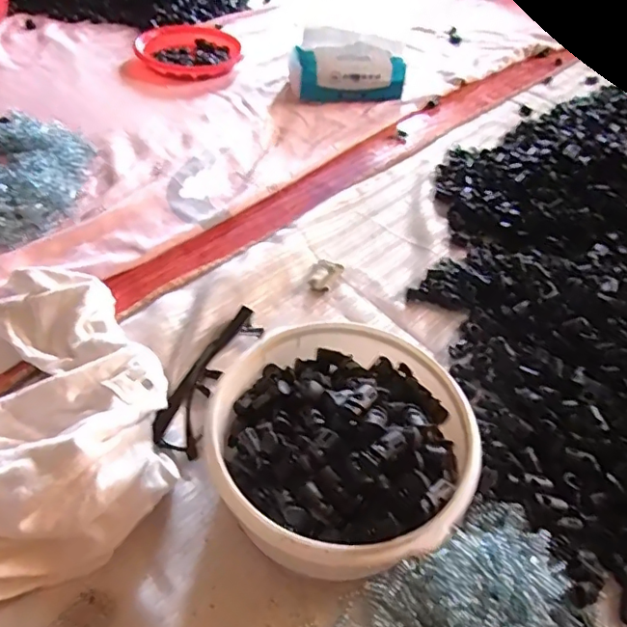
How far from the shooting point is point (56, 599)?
319 mm

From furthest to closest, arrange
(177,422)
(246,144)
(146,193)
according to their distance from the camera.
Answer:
(246,144) → (146,193) → (177,422)

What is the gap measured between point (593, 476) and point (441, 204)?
335mm

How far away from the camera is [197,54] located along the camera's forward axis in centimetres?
86.1

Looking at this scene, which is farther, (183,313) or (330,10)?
(330,10)

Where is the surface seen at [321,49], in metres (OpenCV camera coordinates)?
(0.012, -0.371, 0.774)

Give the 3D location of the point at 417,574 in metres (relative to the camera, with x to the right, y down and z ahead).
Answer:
(0.063, 0.159, 0.333)

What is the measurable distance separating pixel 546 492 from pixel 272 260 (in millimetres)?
295

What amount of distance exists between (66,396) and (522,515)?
31.4cm

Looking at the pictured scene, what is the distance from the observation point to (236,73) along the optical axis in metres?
0.842

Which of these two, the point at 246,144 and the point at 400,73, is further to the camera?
the point at 400,73

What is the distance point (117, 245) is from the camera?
54.7 cm

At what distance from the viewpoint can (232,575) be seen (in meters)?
0.340

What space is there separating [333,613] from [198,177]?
1.578 ft

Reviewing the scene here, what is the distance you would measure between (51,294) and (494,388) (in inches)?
14.38

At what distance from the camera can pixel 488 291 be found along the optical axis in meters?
0.506

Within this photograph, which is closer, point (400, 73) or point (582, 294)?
point (582, 294)

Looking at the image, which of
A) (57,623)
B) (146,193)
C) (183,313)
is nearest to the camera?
(57,623)

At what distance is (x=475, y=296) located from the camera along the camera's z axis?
1.657ft

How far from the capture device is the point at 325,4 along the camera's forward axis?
1.179 m

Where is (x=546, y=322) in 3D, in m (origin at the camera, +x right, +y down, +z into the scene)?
(0.197, 0.008, 0.463)

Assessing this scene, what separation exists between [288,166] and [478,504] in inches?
17.29

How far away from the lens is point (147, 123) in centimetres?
71.7
